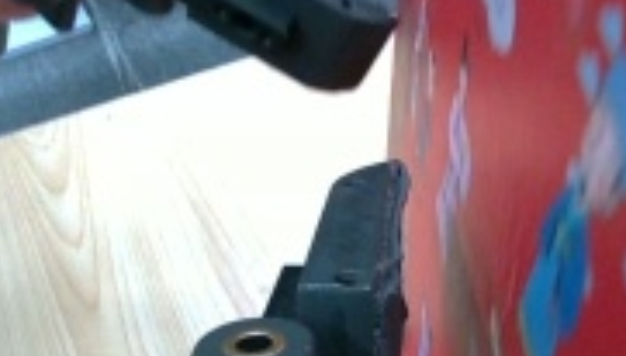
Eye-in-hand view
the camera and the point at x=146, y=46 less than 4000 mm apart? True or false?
True.

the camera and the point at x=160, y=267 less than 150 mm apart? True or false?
False.

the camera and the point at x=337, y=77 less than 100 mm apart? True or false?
False.

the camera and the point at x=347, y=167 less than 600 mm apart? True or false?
True.

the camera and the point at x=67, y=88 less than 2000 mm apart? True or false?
True.

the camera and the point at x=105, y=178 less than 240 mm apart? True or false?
False.

